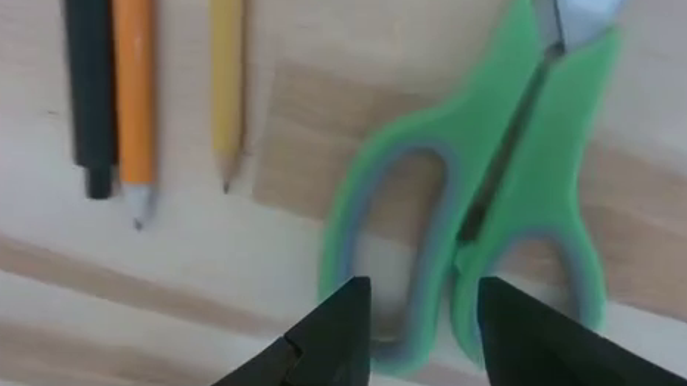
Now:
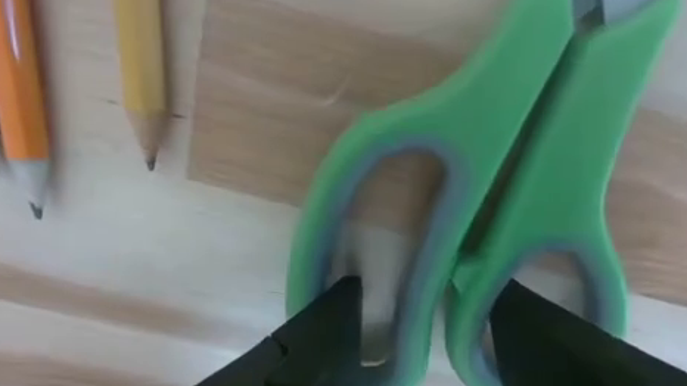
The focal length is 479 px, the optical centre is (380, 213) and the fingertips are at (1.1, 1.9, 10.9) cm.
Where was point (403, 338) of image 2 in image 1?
[411, 321]
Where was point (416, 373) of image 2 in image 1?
[425, 346]
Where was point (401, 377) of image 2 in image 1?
[412, 350]
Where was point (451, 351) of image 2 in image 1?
[454, 323]
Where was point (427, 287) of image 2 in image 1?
[433, 270]
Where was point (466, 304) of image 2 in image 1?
[465, 279]
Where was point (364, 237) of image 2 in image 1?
[379, 244]
